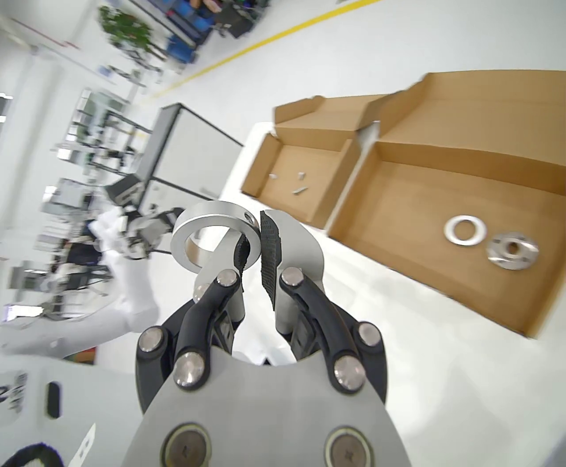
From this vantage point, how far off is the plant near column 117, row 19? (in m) 2.9
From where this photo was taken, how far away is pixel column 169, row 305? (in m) 2.5
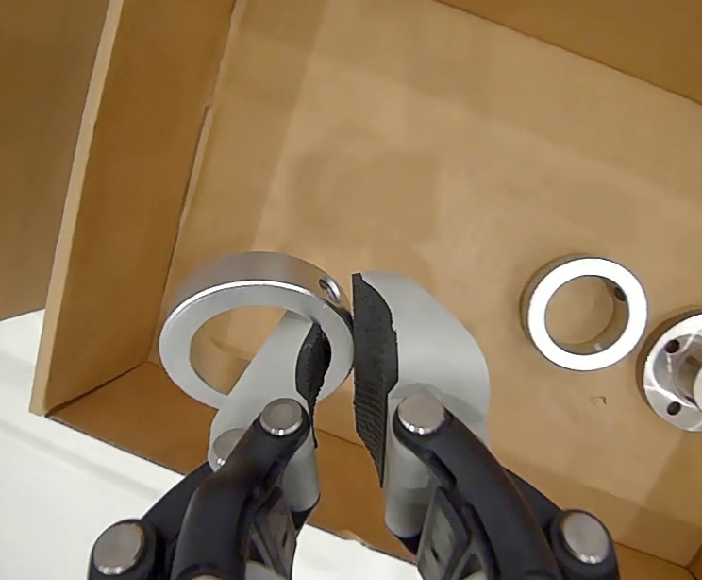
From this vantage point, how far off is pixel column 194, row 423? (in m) 0.2
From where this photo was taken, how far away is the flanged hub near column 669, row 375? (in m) 0.2
